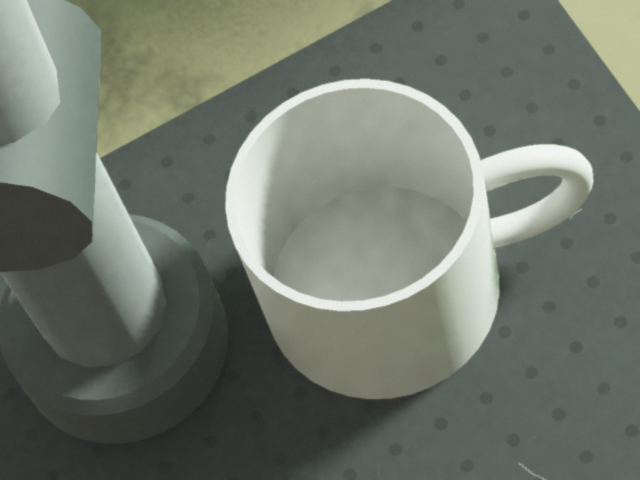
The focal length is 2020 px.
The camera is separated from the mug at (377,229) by 71.8 cm.
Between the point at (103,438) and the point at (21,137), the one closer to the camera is the point at (21,137).
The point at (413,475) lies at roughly 68.0 cm from the camera.
